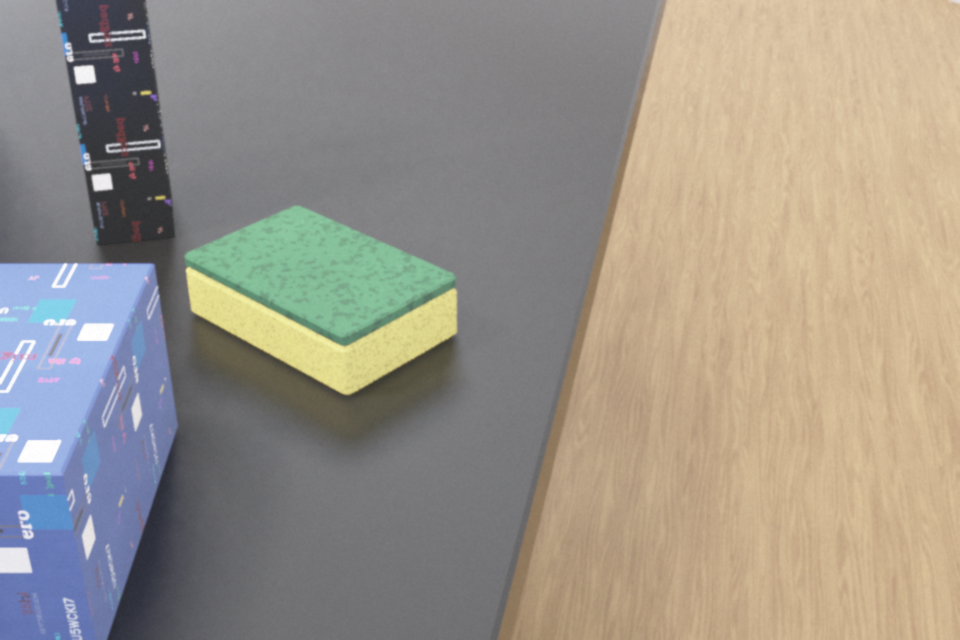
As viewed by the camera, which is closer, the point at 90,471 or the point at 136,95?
the point at 90,471

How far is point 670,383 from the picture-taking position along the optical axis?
66.96 inches

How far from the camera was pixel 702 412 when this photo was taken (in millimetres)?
1646

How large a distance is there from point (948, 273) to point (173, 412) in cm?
164.3

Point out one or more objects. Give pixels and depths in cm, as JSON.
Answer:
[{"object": "sponge", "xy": [323, 297], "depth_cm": 54.8}]

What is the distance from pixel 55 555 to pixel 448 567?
0.129 metres

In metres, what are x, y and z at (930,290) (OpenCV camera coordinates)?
(0.640, -0.042, 1.904)

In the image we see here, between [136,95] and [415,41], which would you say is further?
[415,41]

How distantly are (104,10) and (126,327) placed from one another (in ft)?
0.688

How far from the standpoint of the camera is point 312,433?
51.7cm

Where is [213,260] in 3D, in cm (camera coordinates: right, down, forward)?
(-11.4, -2.6, 57.5)

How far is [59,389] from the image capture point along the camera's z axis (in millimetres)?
413

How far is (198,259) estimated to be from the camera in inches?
22.68

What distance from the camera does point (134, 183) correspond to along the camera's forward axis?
2.094 ft

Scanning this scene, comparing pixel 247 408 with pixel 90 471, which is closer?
pixel 90 471

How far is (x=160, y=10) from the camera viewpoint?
960 mm

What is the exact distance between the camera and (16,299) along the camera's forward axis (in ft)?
1.511

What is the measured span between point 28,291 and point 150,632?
0.127 metres
